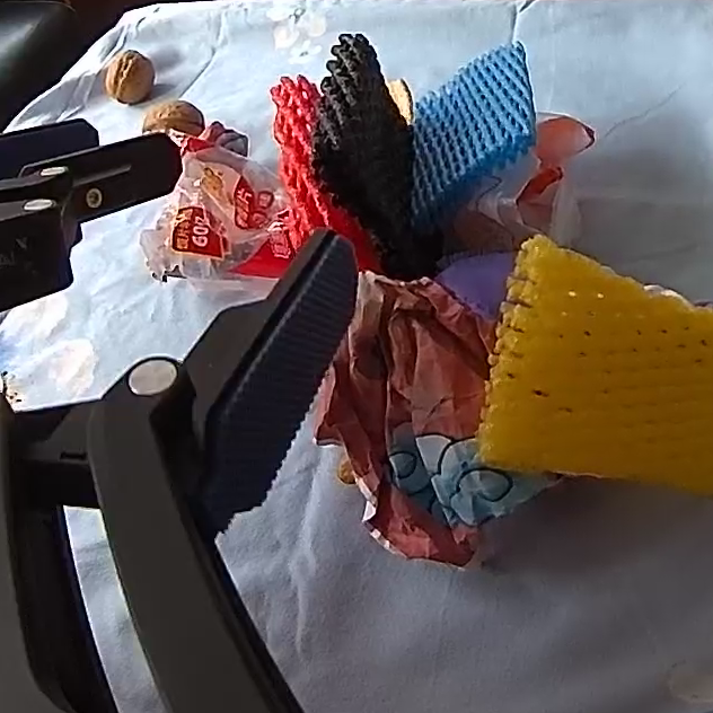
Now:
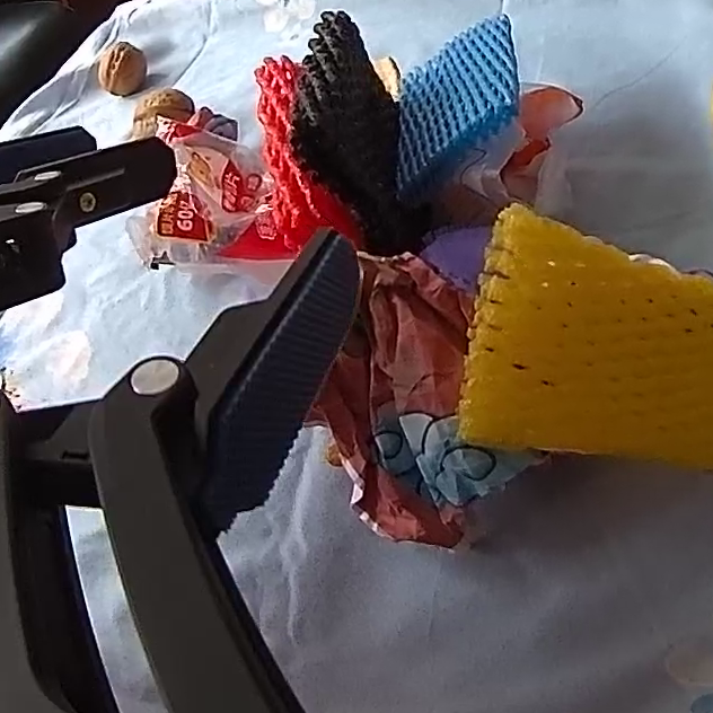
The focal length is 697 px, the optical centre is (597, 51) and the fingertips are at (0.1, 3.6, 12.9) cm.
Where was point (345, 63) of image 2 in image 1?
[364, 87]
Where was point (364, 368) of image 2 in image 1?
[381, 389]
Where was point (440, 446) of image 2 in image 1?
[457, 467]
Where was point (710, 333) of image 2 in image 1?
out of view
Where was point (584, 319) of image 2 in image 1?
[602, 348]
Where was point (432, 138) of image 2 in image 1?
[448, 164]
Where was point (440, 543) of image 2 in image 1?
[451, 561]
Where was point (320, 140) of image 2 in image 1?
[342, 164]
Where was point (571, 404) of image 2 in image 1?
[587, 430]
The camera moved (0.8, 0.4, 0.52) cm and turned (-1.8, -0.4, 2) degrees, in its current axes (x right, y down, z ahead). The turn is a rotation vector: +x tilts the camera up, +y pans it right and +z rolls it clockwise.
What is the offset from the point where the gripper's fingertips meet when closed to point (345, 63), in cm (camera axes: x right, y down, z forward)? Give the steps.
Match in image 1: (364, 87)
Lens distortion: too large to triangulate
Depth ~ 24.0 cm
Right of the camera ~ -9.1 cm
Down from the camera ~ 0.4 cm
Offset = (right, down, depth) - fingertips = (-9.1, 0.4, 24.0) - (0.1, 3.6, 12.9) = (-9.2, -3.2, 11.1) cm
Is that point where the fingertips would close? no
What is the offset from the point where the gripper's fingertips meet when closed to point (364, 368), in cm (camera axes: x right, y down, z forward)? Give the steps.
Match in image 1: (381, 389)
Lens distortion: large, but it has little effect on this depth
Without the rotation = (381, 389) rotated by (1.8, 0.4, -2) degrees = (401, 369)
Shift in x = 401 - 364 = 37 px
Pixels from centre = 401 - 597 = -196 px
Depth = (focal length * move right - pixels from centre * move ahead) / shift = (697 * 0.8 - (-196) * 0.52) / 37 = (557.6 - (-101.92)) / 37 = 659.52 / 37 = 17.8 cm
Right of the camera ~ -6.7 cm
Down from the camera ~ 9.1 cm
Offset = (right, down, depth) - fingertips = (-6.7, 9.1, 17.8) - (0.1, 3.6, 12.9) = (-6.8, 5.5, 4.9) cm
Is that point where the fingertips would close? no
